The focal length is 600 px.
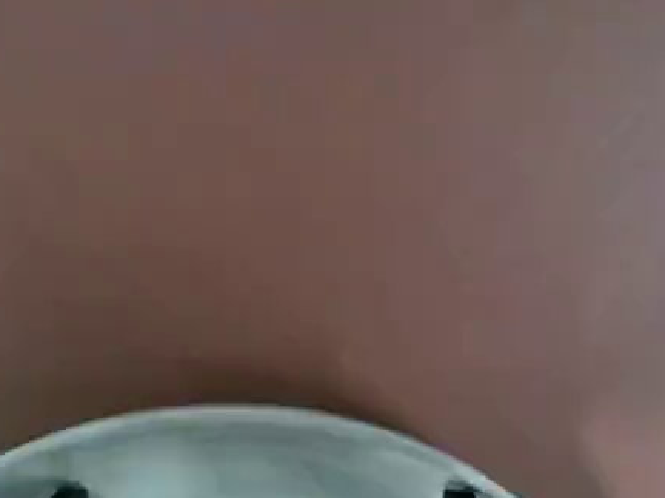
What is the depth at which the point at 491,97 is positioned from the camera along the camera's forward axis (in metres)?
0.12

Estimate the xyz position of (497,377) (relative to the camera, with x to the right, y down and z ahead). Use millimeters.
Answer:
(40, 31, 144)

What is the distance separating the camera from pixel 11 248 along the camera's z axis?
123 mm

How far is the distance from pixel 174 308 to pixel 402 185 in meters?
0.06

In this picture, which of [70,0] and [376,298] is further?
[376,298]

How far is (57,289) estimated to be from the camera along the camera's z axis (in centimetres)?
12.7

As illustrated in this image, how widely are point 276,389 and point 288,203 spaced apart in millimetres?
45

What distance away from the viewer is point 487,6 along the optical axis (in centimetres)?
11.9

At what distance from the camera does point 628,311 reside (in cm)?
14.2

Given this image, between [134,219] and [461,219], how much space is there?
2.72 inches

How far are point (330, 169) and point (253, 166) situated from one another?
1.6 centimetres

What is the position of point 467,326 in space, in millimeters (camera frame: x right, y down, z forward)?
(31, 18, 139)

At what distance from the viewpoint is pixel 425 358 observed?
0.14 m

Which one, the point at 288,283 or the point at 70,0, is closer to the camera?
the point at 70,0

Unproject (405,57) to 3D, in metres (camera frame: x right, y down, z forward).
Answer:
(0.014, -0.037, 0.120)

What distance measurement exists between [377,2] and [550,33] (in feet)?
0.11

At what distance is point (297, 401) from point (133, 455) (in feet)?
0.13

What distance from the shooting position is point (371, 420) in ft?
0.47

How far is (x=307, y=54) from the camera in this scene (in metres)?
0.12

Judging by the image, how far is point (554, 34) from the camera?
121 millimetres
